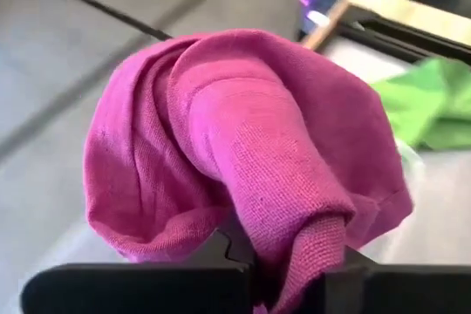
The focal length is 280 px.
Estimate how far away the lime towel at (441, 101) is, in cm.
40.2
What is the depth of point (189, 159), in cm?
11.1
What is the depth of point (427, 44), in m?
0.492
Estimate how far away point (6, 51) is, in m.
1.964
